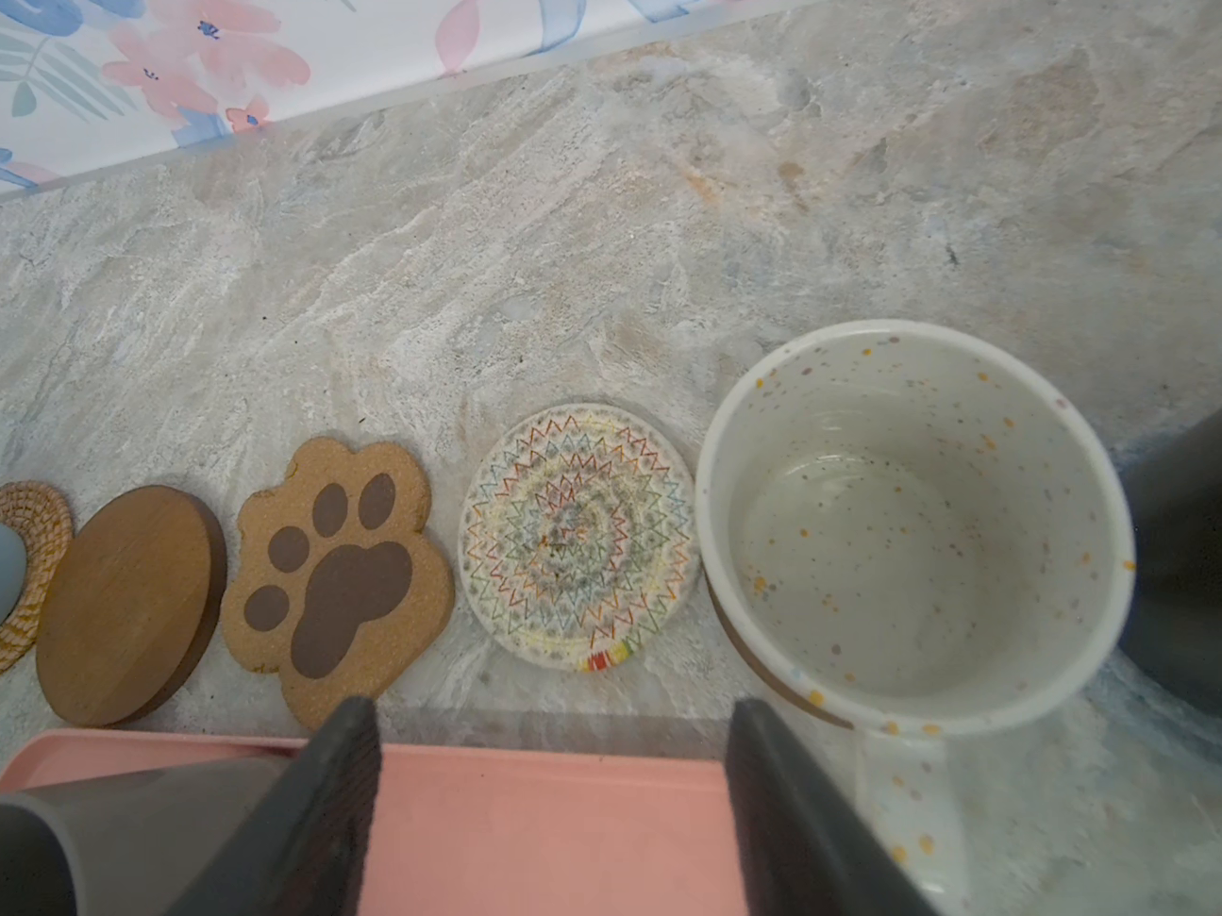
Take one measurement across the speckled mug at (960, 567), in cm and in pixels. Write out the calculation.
Actual size ≈ 8.5 cm
Opposite edges: (787, 696), (1108, 459)
Size in pixels = √((1108 - 787)² + (696 - 459)²) = 399 px
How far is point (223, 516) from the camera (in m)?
0.337
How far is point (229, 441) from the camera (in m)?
0.355
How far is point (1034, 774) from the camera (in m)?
0.202
